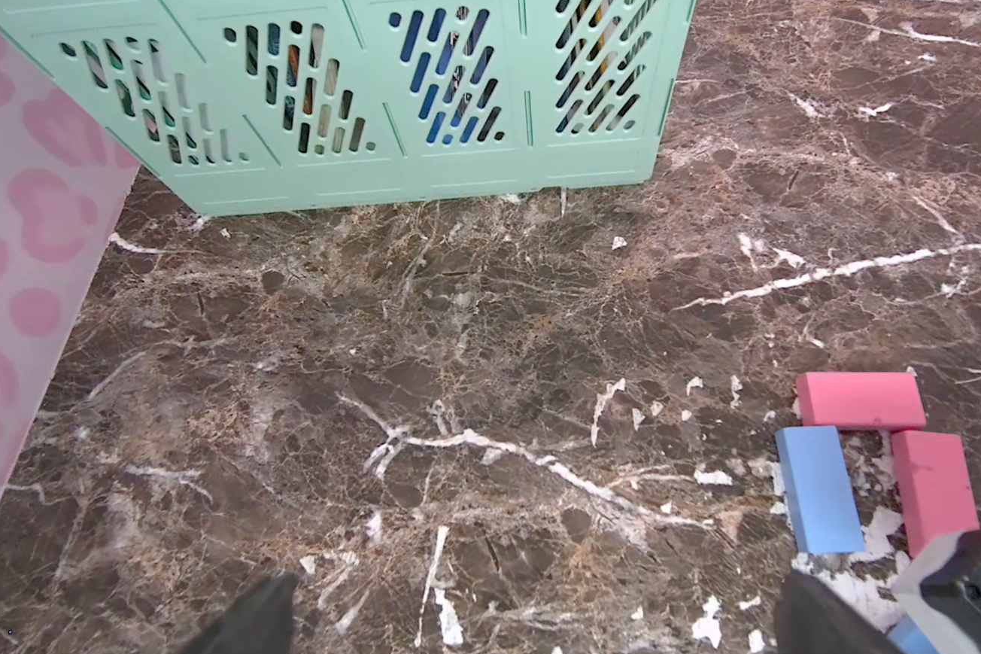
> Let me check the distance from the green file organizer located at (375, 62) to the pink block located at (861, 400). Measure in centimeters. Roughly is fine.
Approx. 31 cm.
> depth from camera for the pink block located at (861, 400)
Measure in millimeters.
Approx. 283 mm.
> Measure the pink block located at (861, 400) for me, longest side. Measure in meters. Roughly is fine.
Approx. 0.07 m.
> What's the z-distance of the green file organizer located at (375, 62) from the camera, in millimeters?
Approx. 260 mm.
